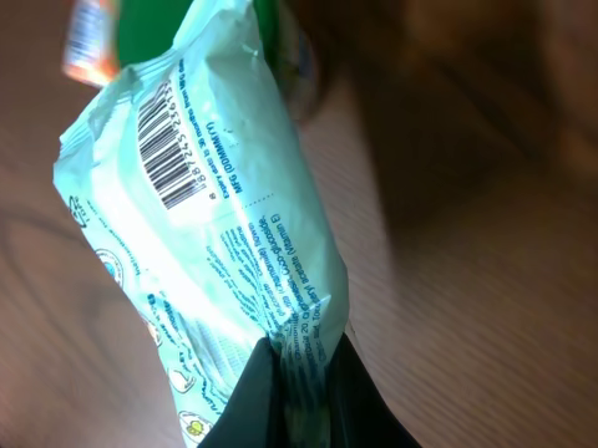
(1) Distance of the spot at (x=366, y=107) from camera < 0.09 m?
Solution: No.
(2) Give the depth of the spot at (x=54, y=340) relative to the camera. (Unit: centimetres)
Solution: 29.0 cm.
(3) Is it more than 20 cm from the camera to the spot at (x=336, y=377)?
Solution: No.
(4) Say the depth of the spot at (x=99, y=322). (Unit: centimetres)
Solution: 27.7 cm.
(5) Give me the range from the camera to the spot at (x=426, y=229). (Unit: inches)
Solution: 8.2 in.
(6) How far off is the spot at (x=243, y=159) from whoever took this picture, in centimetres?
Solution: 7.5 cm.
